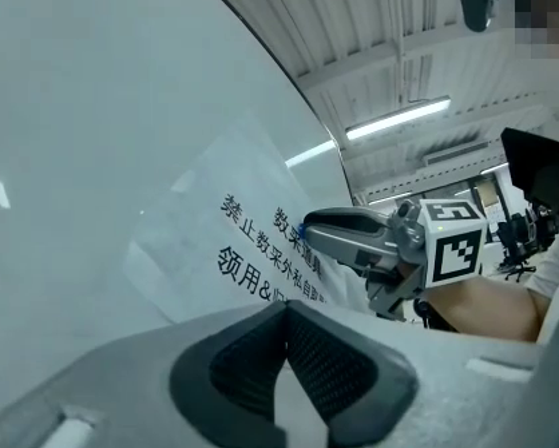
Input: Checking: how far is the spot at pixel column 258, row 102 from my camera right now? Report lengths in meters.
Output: 0.240 meters
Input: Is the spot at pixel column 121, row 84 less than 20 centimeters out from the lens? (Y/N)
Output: Y
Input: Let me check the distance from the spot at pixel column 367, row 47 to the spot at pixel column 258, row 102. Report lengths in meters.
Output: 1.894 meters
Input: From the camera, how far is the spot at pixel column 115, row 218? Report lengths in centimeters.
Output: 8.4 centimeters
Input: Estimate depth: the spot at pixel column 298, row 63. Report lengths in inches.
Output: 57.7 inches
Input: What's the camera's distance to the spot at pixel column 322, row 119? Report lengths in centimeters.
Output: 227.1 centimeters
